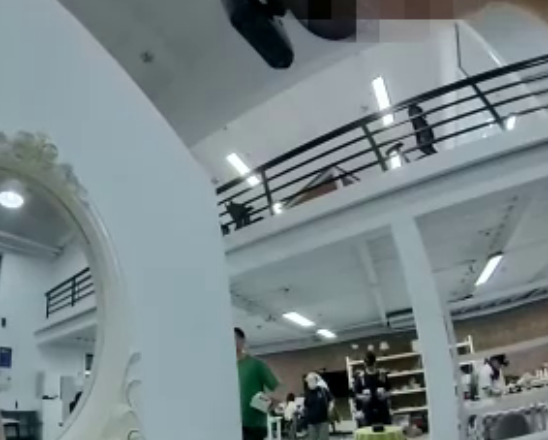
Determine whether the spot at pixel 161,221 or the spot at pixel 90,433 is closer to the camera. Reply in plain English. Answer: The spot at pixel 90,433 is nearer the lens.
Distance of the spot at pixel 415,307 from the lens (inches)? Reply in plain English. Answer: The depth is 103.4 in.
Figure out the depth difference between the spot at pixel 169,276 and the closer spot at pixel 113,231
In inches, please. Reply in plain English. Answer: It's 6.3 in deeper.
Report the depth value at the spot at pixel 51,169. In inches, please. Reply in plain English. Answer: Estimated at 20.0 in.
